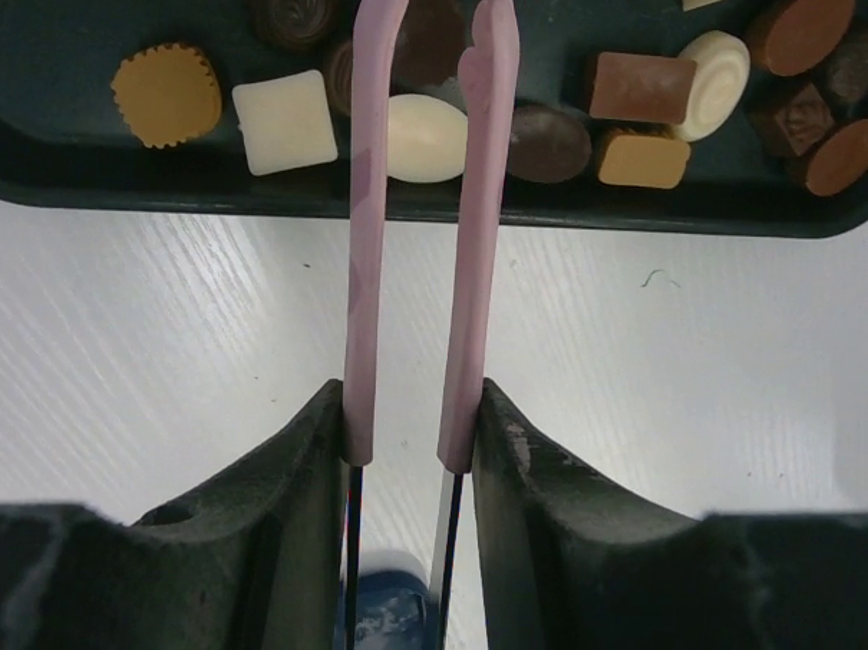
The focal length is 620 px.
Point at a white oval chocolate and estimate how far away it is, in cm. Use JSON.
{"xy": [428, 125], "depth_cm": 19.5}
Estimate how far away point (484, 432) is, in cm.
11.3
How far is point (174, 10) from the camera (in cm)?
18.3
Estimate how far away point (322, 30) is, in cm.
18.2
